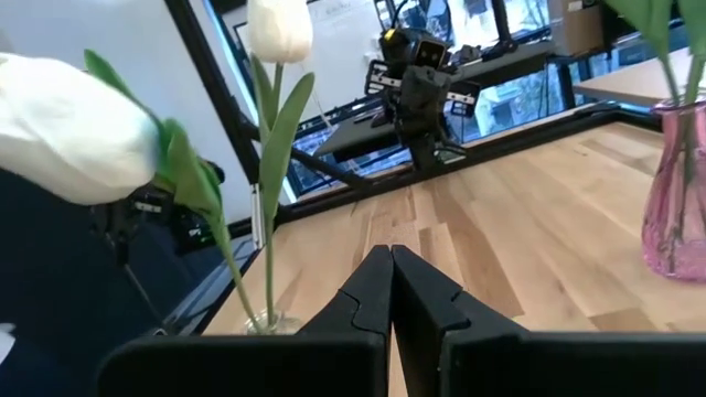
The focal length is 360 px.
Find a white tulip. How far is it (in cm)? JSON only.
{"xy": [280, 31], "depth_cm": 19.3}
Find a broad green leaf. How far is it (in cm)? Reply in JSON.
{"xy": [278, 148], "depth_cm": 22.2}
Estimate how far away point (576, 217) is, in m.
0.437
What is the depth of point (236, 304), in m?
0.539
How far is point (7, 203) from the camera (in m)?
1.823
